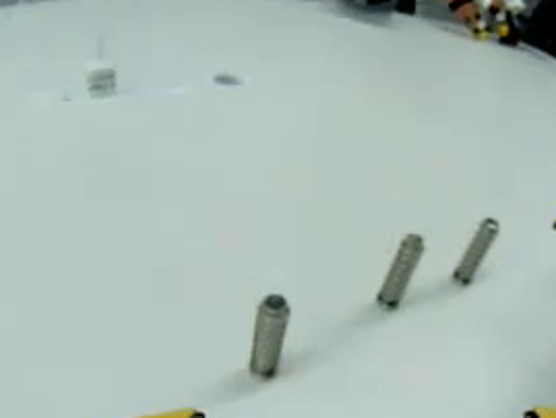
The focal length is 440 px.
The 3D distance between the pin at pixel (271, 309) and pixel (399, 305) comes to 12.6 cm.
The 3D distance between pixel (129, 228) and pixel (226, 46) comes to 46.3 cm.
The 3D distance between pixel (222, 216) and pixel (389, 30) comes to 92.6 cm.
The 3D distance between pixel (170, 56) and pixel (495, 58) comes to 92.2 cm.
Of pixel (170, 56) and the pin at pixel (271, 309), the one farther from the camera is pixel (170, 56).
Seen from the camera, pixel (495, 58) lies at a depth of 107.9 cm.
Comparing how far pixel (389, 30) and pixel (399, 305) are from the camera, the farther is pixel (389, 30).
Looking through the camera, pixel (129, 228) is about 31.0 cm away.
